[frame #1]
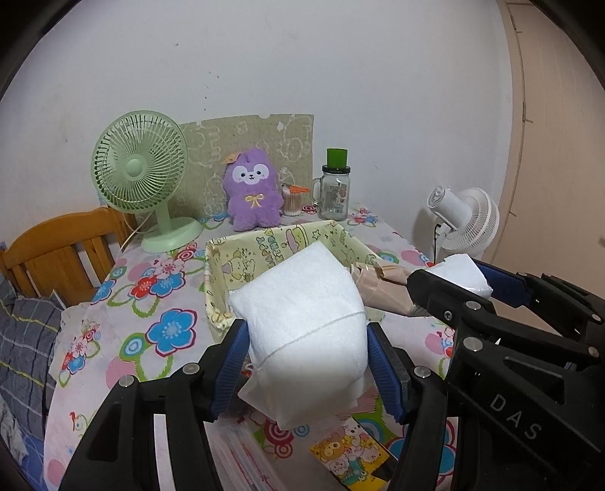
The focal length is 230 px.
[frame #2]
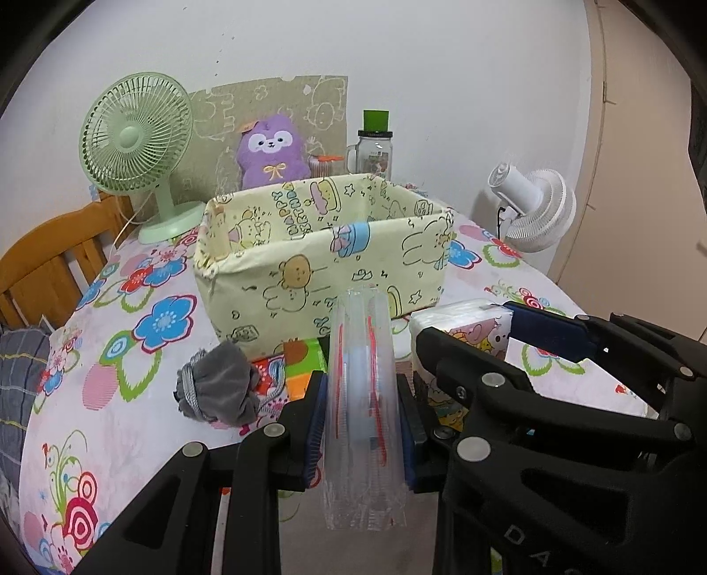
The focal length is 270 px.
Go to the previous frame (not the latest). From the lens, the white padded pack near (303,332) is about 103 millimetres away.
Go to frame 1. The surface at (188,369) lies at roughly 72 millimetres from the camera.
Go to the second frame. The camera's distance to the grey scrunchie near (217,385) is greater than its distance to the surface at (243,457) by 89 millimetres.
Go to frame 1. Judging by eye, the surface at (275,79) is 484 millimetres from the camera.
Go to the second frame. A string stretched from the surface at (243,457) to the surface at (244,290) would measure 113 millimetres.
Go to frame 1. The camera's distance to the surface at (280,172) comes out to 640 millimetres.
